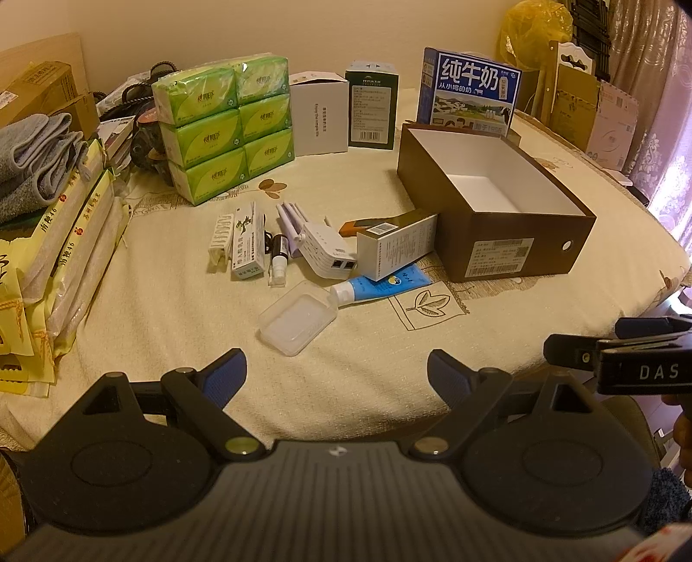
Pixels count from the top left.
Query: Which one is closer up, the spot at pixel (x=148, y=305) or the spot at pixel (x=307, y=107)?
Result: spot at pixel (x=148, y=305)
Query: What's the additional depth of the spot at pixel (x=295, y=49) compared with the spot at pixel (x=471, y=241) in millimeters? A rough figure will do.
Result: 727
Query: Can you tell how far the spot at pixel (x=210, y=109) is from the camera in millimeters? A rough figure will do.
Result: 493
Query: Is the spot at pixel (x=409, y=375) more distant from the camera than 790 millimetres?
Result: nope
